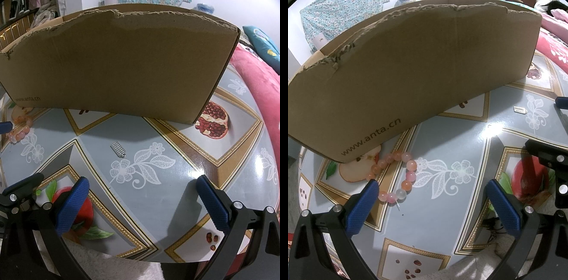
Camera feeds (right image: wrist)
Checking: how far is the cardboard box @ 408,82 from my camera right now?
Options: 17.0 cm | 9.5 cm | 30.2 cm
9.5 cm

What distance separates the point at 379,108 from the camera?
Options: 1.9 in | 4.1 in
4.1 in

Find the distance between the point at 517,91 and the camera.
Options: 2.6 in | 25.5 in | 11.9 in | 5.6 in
5.6 in

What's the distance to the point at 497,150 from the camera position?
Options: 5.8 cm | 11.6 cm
11.6 cm

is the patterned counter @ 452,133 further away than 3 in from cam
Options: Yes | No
Yes

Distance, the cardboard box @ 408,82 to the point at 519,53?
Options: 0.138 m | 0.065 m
0.138 m

